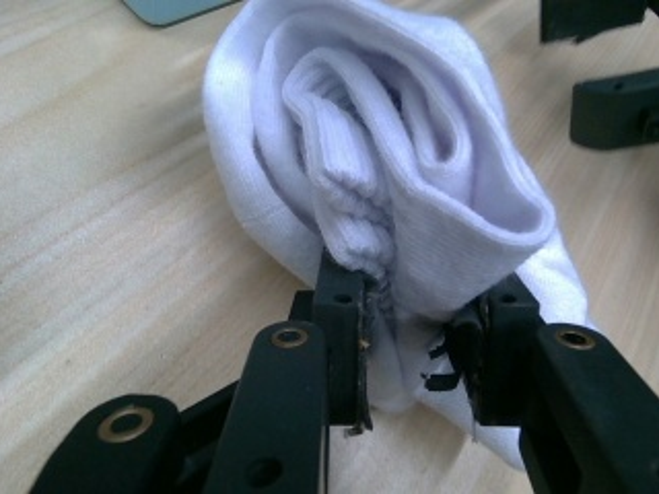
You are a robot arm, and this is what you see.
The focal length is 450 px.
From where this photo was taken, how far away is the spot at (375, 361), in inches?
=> 3.7
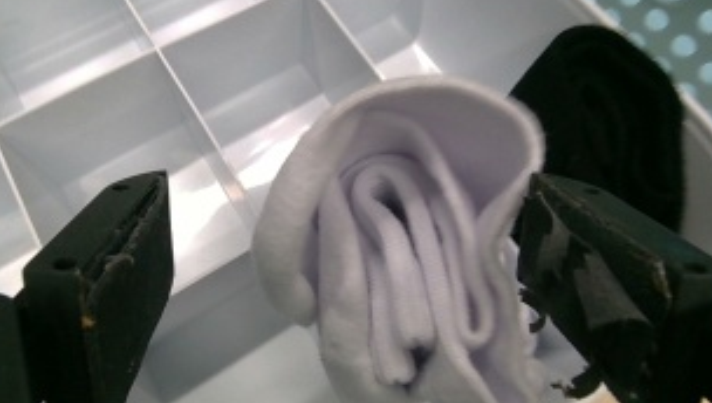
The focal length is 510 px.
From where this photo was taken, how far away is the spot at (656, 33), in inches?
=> 8.8
